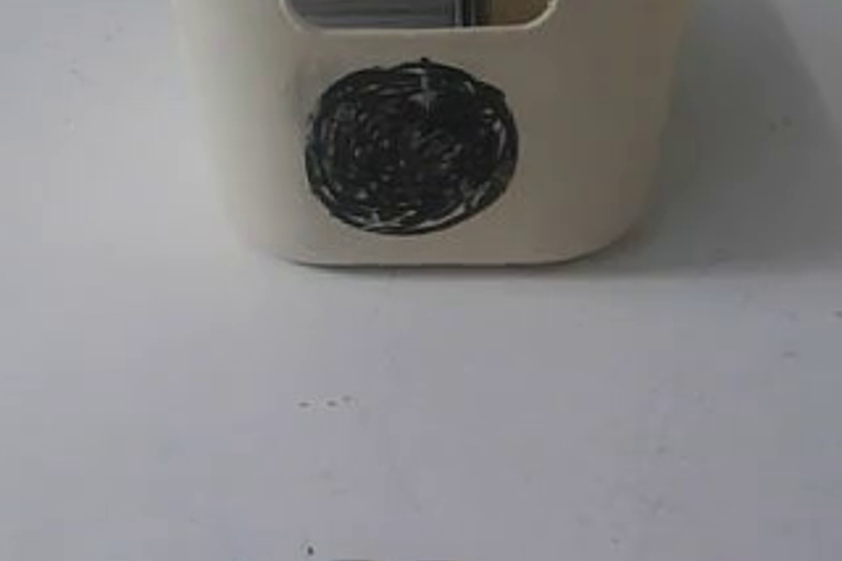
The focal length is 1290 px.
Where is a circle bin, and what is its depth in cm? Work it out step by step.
Pixel: (498, 140)
Opposite edges: (172, 2), (685, 2)
Apparent span = 685 − 172 = 513 px
Physical span ≈ 15.7 cm
Depth = focal length × physical span ÷ apparent span = 1290 × 15.7 ÷ 513 = 39.5 cm
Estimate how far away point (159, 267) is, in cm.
45.2
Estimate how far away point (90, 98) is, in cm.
56.0
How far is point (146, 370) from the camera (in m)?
0.405
